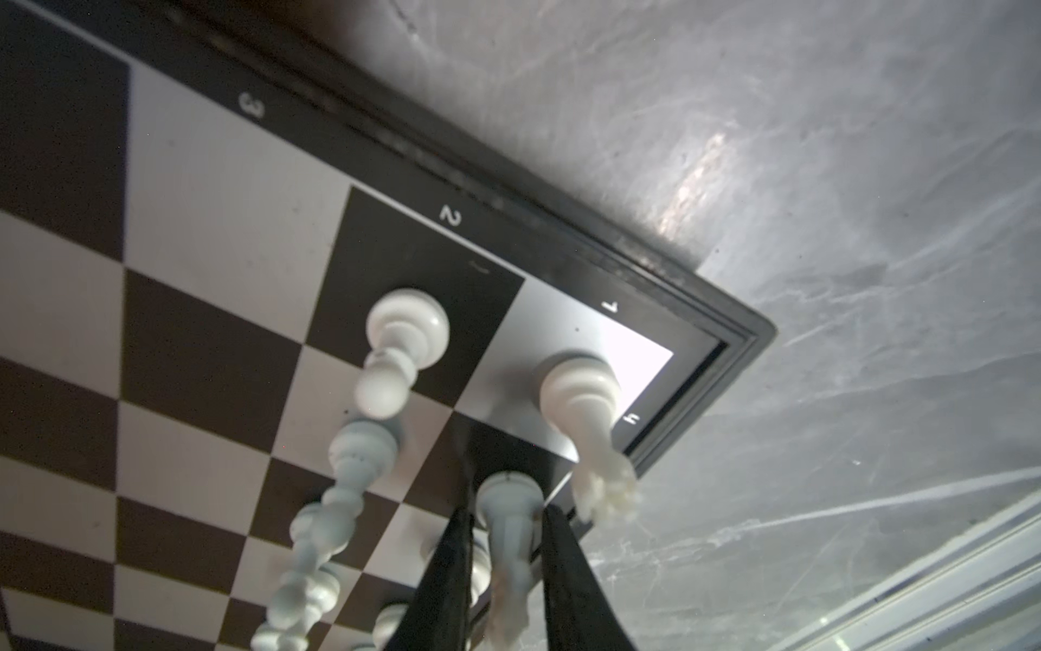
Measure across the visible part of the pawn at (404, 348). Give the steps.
Physical size: about 2.3 cm
Endpoints: (393, 415), (414, 289)
Size in pixels = sqrt((414 - 393)^2 + (415 - 289)^2) = 128 px
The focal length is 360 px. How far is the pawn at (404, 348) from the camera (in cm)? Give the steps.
Distance from the camera = focal length * physical size / size in pixels = 360 * 2.3 / 128 = 6.5 cm
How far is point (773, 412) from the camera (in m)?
0.111
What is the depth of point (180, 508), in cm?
10.4
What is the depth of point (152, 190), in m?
0.066
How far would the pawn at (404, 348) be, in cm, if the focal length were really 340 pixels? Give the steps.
Distance from the camera = focal length * physical size / size in pixels = 340 * 2.3 / 128 = 6.1 cm
